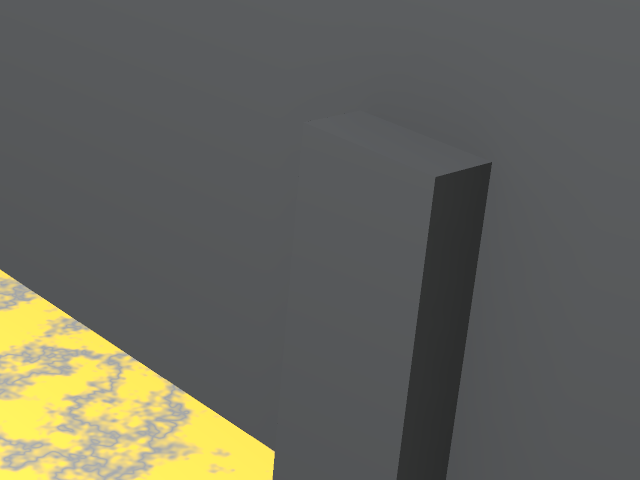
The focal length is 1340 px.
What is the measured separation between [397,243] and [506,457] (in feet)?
0.258

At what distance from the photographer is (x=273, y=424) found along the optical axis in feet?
1.645

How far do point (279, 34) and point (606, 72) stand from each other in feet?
0.432

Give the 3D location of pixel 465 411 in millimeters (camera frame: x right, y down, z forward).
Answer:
(46, 54, 427)

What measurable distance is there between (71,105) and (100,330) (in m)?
0.097

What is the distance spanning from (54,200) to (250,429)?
0.470ft

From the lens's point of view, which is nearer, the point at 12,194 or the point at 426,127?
the point at 426,127

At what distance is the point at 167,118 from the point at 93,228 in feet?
0.254

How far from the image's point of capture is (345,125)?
0.415m

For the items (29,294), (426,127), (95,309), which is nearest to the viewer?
(426,127)

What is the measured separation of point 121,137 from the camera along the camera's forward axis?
0.535 meters

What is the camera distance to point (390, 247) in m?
0.398

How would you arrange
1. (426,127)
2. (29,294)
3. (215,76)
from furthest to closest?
(29,294), (215,76), (426,127)

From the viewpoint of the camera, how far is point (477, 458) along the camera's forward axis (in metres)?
0.428

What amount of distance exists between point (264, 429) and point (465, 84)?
172 millimetres

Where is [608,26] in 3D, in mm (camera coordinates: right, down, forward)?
(77, -57, 358)

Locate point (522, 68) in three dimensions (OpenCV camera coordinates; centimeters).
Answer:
(5.8, -4.9, 38.2)

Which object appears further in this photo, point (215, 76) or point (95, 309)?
point (95, 309)

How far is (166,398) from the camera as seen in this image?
80.7cm

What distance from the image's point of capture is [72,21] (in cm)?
54.3

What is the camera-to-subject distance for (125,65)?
0.522 m

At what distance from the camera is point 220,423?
2.578 feet
